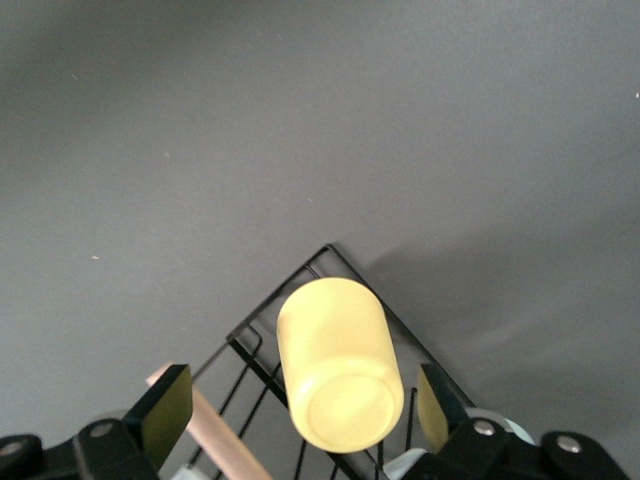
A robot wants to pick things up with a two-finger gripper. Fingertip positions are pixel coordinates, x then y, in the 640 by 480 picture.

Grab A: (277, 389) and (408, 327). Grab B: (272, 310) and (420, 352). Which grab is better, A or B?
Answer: A

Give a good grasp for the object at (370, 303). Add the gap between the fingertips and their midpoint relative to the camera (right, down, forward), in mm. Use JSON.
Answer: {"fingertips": [[280, 391], [400, 322]], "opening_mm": 81, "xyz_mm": [8, 65, 215]}

